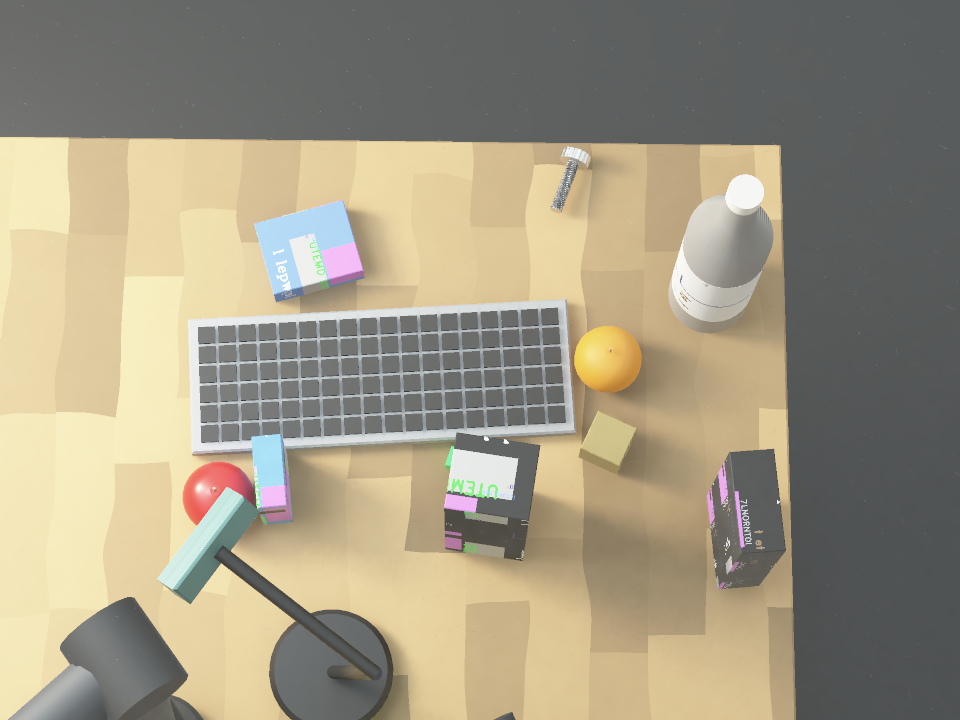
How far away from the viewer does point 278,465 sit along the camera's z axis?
2089mm

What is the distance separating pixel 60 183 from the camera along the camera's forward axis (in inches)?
88.21

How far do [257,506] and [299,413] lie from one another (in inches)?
4.84

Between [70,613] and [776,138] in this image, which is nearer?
[70,613]

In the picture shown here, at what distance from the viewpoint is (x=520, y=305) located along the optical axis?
2.199 meters

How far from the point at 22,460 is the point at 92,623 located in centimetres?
53.6

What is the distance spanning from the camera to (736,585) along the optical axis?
6.992ft

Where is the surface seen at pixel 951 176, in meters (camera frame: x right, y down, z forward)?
(0.610, -0.237, 3.014)

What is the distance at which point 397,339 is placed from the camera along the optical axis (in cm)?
218.6

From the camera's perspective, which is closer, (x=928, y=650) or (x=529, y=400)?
(x=529, y=400)

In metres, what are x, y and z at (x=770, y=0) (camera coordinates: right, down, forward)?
(0.383, -0.475, 3.074)

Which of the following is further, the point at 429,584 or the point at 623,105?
the point at 623,105

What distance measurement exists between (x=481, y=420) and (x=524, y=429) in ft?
0.134

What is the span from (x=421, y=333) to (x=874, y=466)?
0.921 m

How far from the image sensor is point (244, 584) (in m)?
2.142

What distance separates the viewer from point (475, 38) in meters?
3.057

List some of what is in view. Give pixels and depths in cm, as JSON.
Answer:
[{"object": "box", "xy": [309, 250], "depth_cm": 219.7}]

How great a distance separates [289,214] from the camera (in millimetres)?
2206
